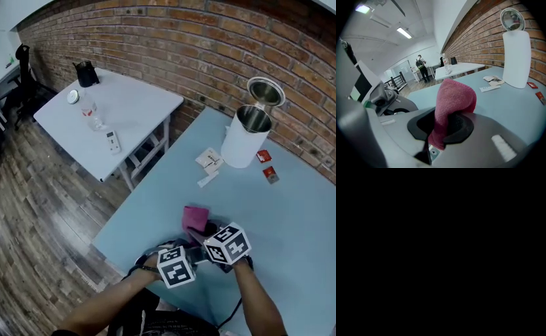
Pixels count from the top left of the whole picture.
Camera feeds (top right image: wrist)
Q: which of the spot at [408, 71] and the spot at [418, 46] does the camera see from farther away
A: The spot at [408, 71].
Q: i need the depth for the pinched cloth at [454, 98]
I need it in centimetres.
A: About 7.8 cm.
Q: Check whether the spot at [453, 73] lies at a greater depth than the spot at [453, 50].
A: Nope.
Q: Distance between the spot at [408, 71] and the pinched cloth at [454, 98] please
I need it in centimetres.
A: About 465.5 cm.
